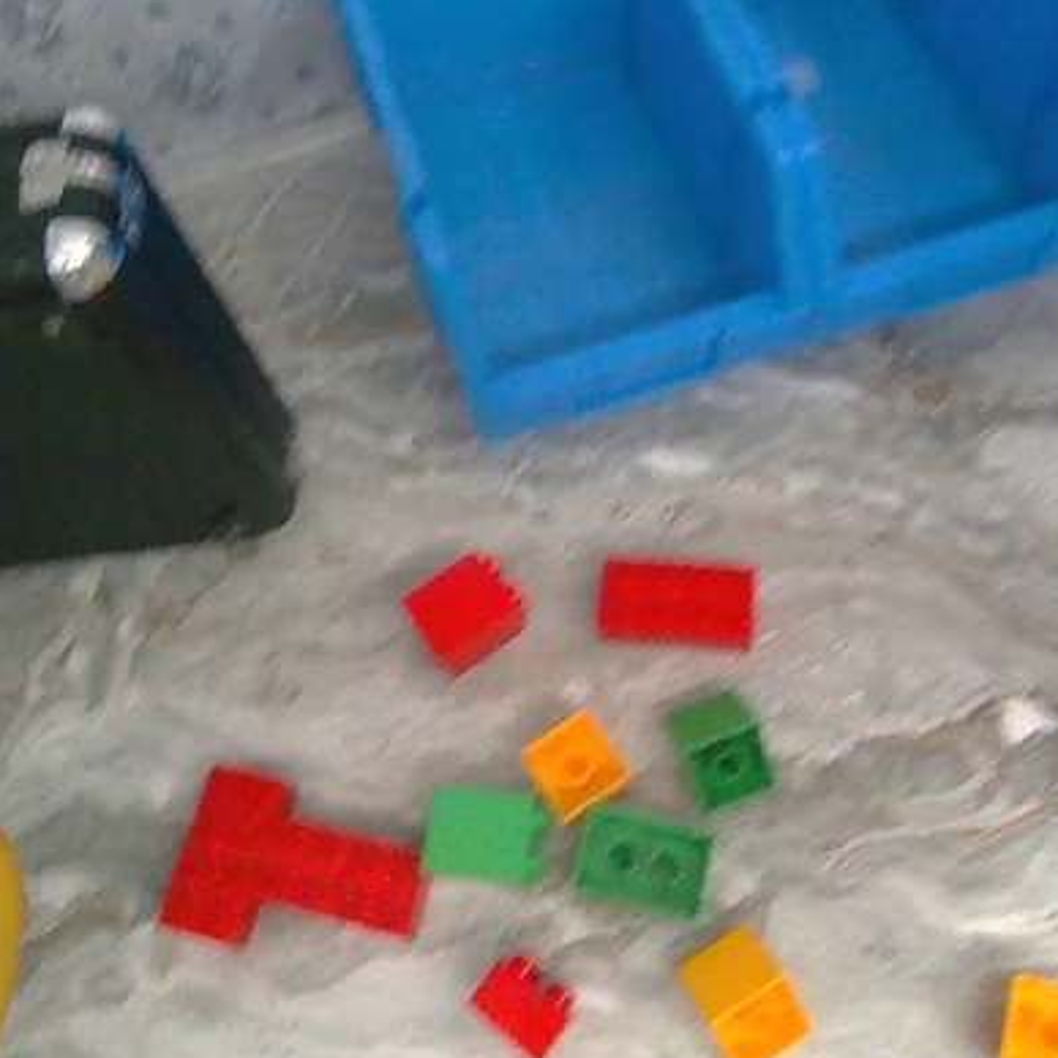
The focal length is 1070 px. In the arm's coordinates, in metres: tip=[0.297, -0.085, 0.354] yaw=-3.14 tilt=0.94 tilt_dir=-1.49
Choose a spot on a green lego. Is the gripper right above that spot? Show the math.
Green lego: at (639, 860)
Going straight down, the gripper lands at: (643, 1007)
Gap right in the picture ~ 0.001 m
Gap up in the picture ~ 0.048 m
Picture right, in the arm's axes = (cos(yaw), sin(yaw)) = (cos(-3.14), sin(-3.14)) = (-1.000, -0.002)
Picture up, in the arm's axes = (-sin(yaw), cos(yaw)) = (0.002, -1.000)
Move = gap right * picture right + gap up * picture up = 0.001 * (-1.000, -0.002) + 0.048 * (0.002, -1.000) = (-0.001, -0.048) m
New position = tip + move = (0.297, -0.085) + (-0.001, -0.048) = (0.296, -0.133) m
Length of the move = sqrt((-0.001)**2 + (-0.048)**2) = 0.048 m
Lined up (within 0.02 m)? 0.048 >= 0.02, so no
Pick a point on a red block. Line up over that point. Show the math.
Red block: at (669, 601)
Going straight down, the gripper lands at: (643, 1007)
Gap right in the picture ~ 0.017 m
Gap up in the picture ~ 0.150 m
Picture right, in the arm's axes = (cos(yaw), sin(yaw)) = (cos(-3.14), sin(-3.14)) = (-1.000, -0.002)
Picture up, in the arm's axes = (-sin(yaw), cos(yaw)) = (0.002, -1.000)
Move = gap right * picture right + gap up * picture up = 0.017 * (-1.000, -0.002) + 0.150 * (0.002, -1.000) = (-0.017, -0.150) m
New position = tip + move = (0.297, -0.085) + (-0.017, -0.150) = (0.280, -0.235) m
Length of the move = sqrt((-0.017)**2 + (-0.150)**2) = 0.151 m
Lined up already (within 0.02 m)? 0.151 >= 0.02, so no
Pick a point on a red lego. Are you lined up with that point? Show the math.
Red lego: at (524, 1007)
Going straight down, the gripper lands at: (643, 1007)
Gap right in the picture ~ -0.040 m
Gap up in the picture ~ -0.001 m
Picture right, in the arm's axes = (cos(yaw), sin(yaw)) = (cos(-3.14), sin(-3.14)) = (-1.000, -0.002)
Picture up, in the arm's axes = (-sin(yaw), cos(yaw)) = (0.002, -1.000)
Move = gap right * picture right + gap up * picture up = -0.040 * (-1.000, -0.002) + (-0.001) * (0.002, -1.000) = (0.040, 0.001) m
New position = tip + move = (0.297, -0.085) + (0.040, 0.001) = (0.337, -0.084) m
Length of the move = sqrt(0.040**2 + 0.001**2) = 0.040 m
Lined up (within 0.02 m)? 0.040 >= 0.02, so no
